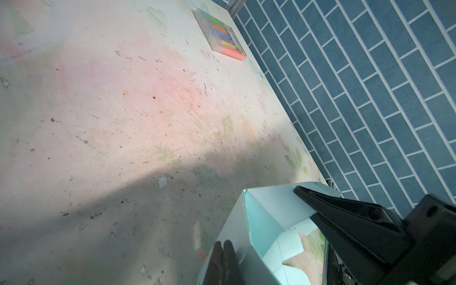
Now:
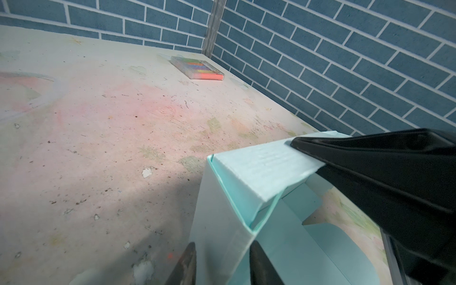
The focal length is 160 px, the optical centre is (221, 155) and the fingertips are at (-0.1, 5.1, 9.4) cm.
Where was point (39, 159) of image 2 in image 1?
[42, 147]
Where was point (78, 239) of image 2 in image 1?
[95, 262]
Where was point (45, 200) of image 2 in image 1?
[55, 210]
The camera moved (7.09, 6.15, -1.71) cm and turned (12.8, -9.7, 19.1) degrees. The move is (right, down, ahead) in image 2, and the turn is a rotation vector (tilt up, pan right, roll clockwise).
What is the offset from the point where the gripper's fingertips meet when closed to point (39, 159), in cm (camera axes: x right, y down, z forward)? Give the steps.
Same point in image 1: (42, 147)
Lens distortion: small
Without the rotation = (42, 147) rotated by (-12.8, 9.7, -19.1) degrees = (98, 230)
Shift in y = 230 − 159 = 71 px
Pixels from centre = 230 − 155 = 75 px
Depth = (focal length × move down − pixels from centre × move ahead) ÷ shift = (160 × 6.15 − 75 × (-1.71)) ÷ 71 = (984 − (-128.25)) ÷ 71 = 1112.25 ÷ 71 = 15.7 cm
Right of the camera ≈ -17.9 cm
Down from the camera ≈ 0.2 cm
From the fingertips = (right, down, depth) − fingertips = (-17.9, 0.2, 15.7) − (-0.1, 5.1, 9.4) = (-17.8, -4.9, 6.3) cm
Would the fingertips close on that exact spot? no
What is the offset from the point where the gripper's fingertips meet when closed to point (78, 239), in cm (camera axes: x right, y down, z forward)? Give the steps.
Same point in image 1: (95, 262)
Lens distortion: small
Without the rotation = (95, 262) rotated by (-12.8, 9.7, -19.1) degrees = (162, 346)
Shift in y = 346 − 239 = 107 px
Pixels from centre = 346 − 155 = 191 px
Depth = (focal length × move down − pixels from centre × move ahead) ÷ shift = (160 × 6.15 − 191 × (-1.71)) ÷ 107 = (984 − (-326.61)) ÷ 107 = 1310.61 ÷ 107 = 12.2 cm
Right of the camera ≈ -11.0 cm
Down from the camera ≈ 5.9 cm
From the fingertips = (right, down, depth) − fingertips = (-11.0, 5.9, 12.2) − (-0.1, 5.1, 9.4) = (-10.9, 0.8, 2.8) cm
Would the fingertips close on that exact spot? no
